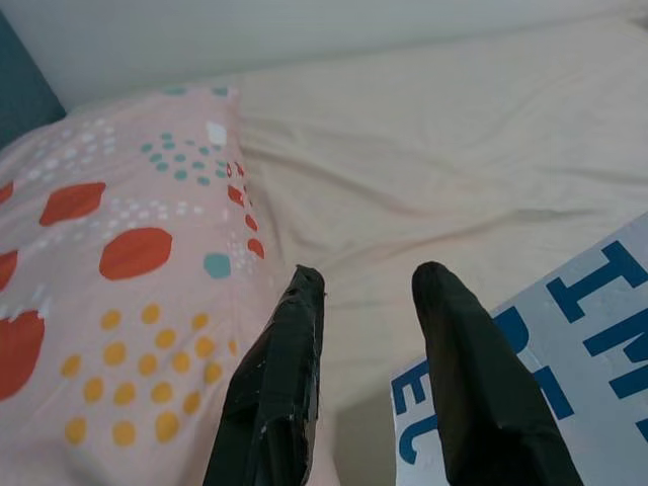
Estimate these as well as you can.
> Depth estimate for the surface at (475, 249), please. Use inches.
18.9 inches
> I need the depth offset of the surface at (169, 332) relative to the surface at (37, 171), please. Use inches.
-5.7 inches
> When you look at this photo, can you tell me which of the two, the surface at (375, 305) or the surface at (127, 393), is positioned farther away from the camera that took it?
The surface at (375, 305)
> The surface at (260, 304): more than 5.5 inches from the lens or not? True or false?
True
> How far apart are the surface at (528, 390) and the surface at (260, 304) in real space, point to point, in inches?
11.6 inches
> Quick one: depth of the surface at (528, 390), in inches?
2.6 inches
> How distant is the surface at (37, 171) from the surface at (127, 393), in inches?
12.0 inches
